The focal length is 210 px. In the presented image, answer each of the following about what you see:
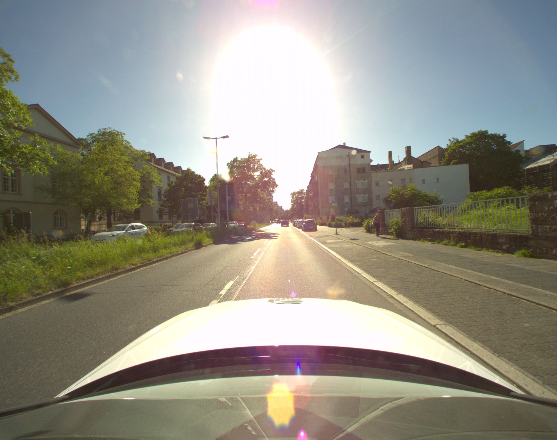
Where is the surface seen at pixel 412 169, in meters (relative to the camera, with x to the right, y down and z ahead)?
(32.30, -12.11, 51.79)

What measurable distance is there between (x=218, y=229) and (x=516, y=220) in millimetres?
16502

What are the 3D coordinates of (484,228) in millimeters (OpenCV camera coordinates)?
(7589, 359, 7818)

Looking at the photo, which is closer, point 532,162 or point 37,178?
point 37,178

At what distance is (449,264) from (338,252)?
13.6ft

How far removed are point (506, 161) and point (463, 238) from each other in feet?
192

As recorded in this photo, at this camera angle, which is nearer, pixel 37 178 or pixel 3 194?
pixel 3 194

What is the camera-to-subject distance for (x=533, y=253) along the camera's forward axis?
6.15 m

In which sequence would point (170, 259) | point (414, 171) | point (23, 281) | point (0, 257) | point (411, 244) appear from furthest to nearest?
point (414, 171)
point (411, 244)
point (170, 259)
point (0, 257)
point (23, 281)

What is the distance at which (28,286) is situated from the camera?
4.18 meters

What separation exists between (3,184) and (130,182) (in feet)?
34.5

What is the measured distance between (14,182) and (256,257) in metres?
31.0

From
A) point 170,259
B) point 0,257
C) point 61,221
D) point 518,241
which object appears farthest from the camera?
point 61,221

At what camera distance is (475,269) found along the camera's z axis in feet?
17.3

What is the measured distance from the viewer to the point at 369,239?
12.8 meters

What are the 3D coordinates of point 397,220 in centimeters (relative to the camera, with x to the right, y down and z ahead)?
(715, 12, 1299)

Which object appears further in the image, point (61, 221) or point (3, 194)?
point (61, 221)

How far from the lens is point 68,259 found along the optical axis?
5216mm

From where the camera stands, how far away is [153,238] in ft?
34.3

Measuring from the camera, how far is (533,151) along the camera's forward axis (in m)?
66.6

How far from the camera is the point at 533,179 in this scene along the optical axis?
166 ft

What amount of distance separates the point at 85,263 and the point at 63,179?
28372 millimetres

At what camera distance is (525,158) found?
189ft
